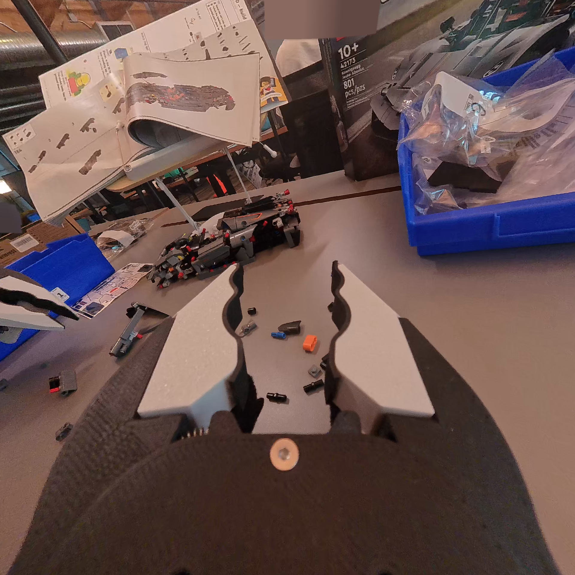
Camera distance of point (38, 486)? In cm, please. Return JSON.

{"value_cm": 21}

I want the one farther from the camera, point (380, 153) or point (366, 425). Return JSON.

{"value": "point (380, 153)"}

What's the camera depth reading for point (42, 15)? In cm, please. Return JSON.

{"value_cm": 364}

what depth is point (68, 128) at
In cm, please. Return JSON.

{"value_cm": 45}

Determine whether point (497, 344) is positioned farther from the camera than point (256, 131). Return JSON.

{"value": false}

